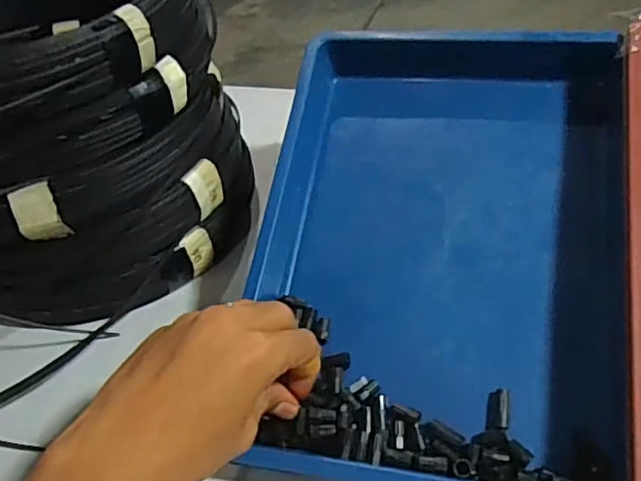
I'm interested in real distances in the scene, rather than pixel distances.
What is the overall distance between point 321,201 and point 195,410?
204 millimetres

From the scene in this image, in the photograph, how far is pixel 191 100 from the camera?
0.449m

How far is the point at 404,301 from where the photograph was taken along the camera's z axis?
0.403 metres

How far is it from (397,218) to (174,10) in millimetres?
208

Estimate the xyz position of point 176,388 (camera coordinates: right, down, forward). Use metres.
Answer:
(-0.065, 0.067, 0.283)

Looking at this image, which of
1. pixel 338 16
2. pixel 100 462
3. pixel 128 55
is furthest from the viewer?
pixel 338 16

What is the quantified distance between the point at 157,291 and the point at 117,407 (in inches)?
7.73

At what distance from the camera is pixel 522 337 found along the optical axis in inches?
14.84

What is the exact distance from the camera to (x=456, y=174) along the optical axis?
17.10 inches

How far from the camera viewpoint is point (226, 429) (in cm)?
29.2

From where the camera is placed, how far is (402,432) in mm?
362

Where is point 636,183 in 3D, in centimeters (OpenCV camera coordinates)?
(18.7, -3.4, 35.0)

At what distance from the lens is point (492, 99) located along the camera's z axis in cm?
45.3

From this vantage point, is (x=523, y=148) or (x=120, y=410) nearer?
(x=120, y=410)

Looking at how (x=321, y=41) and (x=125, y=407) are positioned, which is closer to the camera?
(x=125, y=407)

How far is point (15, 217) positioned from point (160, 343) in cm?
15.9

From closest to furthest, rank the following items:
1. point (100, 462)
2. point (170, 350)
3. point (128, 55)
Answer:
point (100, 462) → point (170, 350) → point (128, 55)

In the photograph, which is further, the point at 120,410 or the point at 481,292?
the point at 481,292

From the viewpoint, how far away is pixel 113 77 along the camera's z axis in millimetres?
383

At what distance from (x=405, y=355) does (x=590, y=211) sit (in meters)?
0.158

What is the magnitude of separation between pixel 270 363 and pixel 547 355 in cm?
17.6

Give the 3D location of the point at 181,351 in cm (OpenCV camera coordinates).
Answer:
(-6.6, 5.2, 29.5)

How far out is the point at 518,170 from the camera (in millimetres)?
423
